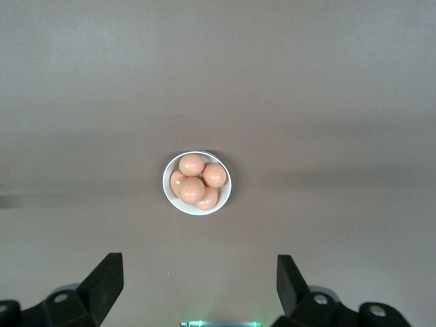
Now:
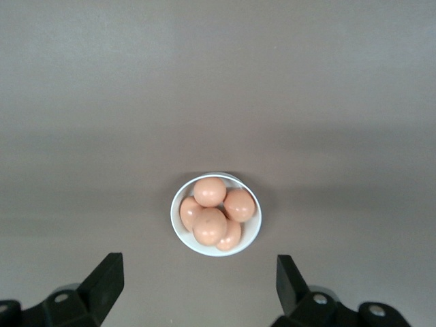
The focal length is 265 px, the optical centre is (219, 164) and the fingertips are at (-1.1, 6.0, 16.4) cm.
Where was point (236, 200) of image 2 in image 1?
[211, 171]
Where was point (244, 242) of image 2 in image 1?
[220, 203]
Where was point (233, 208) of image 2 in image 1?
[209, 177]
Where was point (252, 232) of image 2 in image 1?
[225, 195]
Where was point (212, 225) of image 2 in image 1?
[192, 188]
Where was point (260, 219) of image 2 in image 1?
[230, 184]
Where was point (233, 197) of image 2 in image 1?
[209, 168]
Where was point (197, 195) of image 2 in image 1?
[182, 168]
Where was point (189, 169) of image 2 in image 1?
[176, 149]
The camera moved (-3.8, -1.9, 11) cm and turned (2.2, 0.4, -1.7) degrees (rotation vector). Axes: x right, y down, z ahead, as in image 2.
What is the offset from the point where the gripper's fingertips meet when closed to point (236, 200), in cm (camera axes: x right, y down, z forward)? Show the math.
In image 1: (211, 171)
Lens distortion: small
Corrected for the turn = (211, 171) rotated by (-2.2, -0.4, 1.7) degrees = (209, 181)
Parallax in x = 209 - 236 = -27 px
Pixels from centre = 209 - 219 = -10 px
Depth = (focal length · move right - pixels from centre · move ahead) / parallax = (265 · (-3.8) - (-10) · 11) / (-27) = (-1007 - (-110)) / (-27) = -897 / (-27) = 33.2 cm
Right of the camera = (x - centre x) · depth / focal length = (236 - 219) · 33.2 / 265 = 2.1 cm
Down from the camera = (y - centre y) · depth / focal length = (200 - 164) · 33.2 / 265 = 4.5 cm
From the fingertips = (right, down, depth) - fingertips = (2.1, 4.5, 33.2) - (-1.1, 6.0, 16.4) = (3.2, -1.5, 16.8) cm
If I closed now, would that point be between the fingertips? no
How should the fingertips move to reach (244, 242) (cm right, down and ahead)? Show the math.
In image 1: (220, 203)
Lens distortion: small
Corrected for the turn = (220, 203) rotated by (-2.2, -0.4, 1.7) degrees = (217, 213)
Parallax in y = 213 - 242 = -29 px
Pixels from centre = 213 - 164 = 49 px
Depth = (focal length · move down - pixels from centre · move ahead) / parallax = (265 · (-1.9) - 49 · 11) / (-29) = (-503.5 - 539) / (-29) = -1042.5 / (-29) = 35.9 cm
Right of the camera = (x - centre x) · depth / focal length = (244 - 219) · 35.9 / 265 = 3.4 cm
Down from the camera = (y - centre y) · depth / focal length = (242 - 164) · 35.9 / 265 = 10.6 cm
From the fingertips = (right, down, depth) - fingertips = (3.4, 10.6, 35.9) - (-1.1, 6.0, 16.4) = (4.5, 4.6, 19.5) cm
If I closed now, would that point be between the fingertips? no
